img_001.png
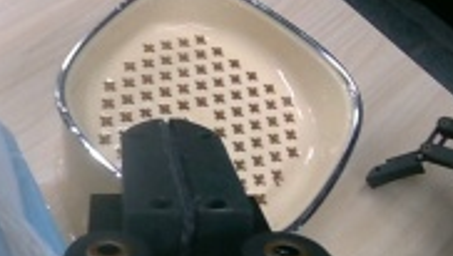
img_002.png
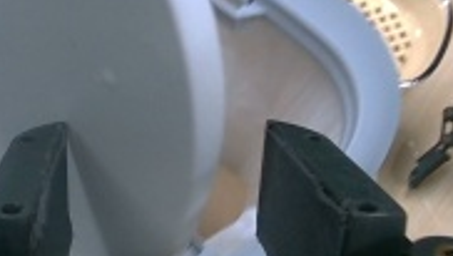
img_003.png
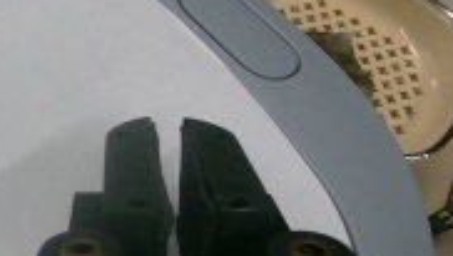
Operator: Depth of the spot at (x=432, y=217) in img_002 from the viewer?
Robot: I'd say 49.0 cm.
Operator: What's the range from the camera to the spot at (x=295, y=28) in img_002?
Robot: The camera is 23.4 cm from the spot at (x=295, y=28) in img_002.
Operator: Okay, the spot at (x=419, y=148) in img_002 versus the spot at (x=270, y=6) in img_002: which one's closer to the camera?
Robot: The spot at (x=270, y=6) in img_002 is closest.
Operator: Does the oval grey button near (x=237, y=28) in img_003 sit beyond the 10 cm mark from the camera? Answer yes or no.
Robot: yes
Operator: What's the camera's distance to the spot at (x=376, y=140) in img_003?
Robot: Approximately 15.3 cm.
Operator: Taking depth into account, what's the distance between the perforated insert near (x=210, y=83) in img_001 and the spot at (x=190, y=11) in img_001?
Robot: roughly 4.6 cm
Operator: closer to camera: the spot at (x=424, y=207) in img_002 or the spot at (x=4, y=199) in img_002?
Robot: Should be the spot at (x=4, y=199) in img_002.
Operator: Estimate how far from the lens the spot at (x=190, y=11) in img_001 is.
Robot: Estimated at 32.4 cm.
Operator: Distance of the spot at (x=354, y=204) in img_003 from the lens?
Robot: Maybe 13.7 cm.
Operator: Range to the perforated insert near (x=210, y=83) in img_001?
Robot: Around 31.5 cm.
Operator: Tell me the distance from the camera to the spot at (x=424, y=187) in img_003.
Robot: The camera is 46.6 cm from the spot at (x=424, y=187) in img_003.
